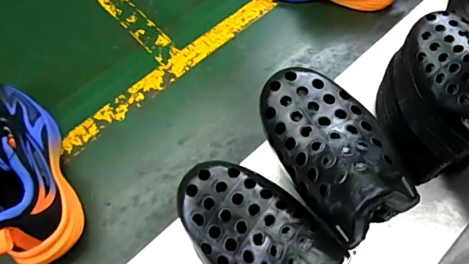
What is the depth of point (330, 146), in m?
0.28
